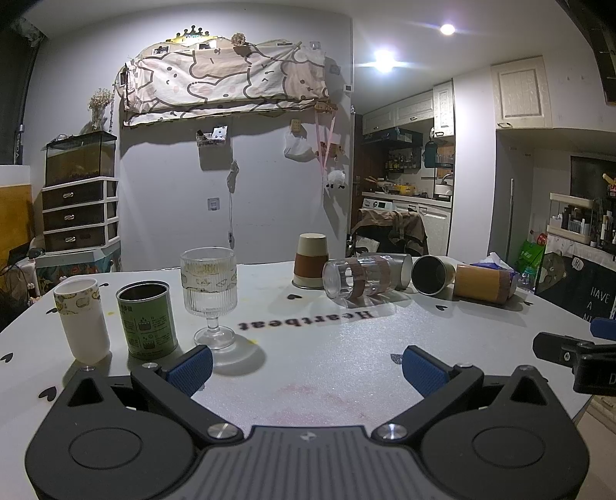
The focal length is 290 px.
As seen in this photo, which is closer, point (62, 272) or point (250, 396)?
point (250, 396)

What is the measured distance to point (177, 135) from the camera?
1.060 m

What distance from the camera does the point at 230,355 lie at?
345mm

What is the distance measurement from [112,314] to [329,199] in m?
1.121

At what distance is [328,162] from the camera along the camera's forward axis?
1279 millimetres

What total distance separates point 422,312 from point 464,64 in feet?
6.658

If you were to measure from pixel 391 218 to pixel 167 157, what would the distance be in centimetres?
113.1

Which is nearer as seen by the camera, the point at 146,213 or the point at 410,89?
the point at 146,213

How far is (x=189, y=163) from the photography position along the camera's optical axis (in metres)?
1.120

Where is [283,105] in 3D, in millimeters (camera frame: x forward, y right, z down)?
(1114, -106, -788)

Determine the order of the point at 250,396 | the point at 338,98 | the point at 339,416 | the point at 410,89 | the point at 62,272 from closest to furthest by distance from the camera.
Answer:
1. the point at 339,416
2. the point at 250,396
3. the point at 62,272
4. the point at 338,98
5. the point at 410,89

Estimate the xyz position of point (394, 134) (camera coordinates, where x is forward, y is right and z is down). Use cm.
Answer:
(272.9, 94.6, -159.0)

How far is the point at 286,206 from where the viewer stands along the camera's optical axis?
4.273ft

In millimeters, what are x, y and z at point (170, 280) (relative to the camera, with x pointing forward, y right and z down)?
(607, -312, -1)

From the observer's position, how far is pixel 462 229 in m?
1.899

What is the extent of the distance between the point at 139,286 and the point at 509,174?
2.147 m

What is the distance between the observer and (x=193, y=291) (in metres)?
0.325

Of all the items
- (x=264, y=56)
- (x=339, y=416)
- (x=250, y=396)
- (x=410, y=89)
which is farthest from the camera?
(x=410, y=89)

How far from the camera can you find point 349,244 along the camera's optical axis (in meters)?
1.478

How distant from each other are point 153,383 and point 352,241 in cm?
144.5

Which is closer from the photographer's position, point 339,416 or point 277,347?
point 339,416

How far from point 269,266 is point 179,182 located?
74.5 cm

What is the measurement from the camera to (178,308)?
46.6 centimetres
